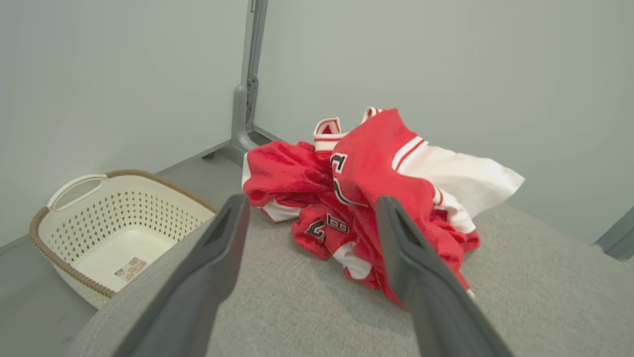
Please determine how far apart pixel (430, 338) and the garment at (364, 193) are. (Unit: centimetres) 16.4 centimetres
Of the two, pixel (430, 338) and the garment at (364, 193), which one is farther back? the garment at (364, 193)
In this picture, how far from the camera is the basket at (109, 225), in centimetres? 65.5 centimetres
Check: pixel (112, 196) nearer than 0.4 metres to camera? no
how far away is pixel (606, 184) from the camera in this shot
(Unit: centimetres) 65.0 centimetres
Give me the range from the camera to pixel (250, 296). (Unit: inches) 10.4 inches
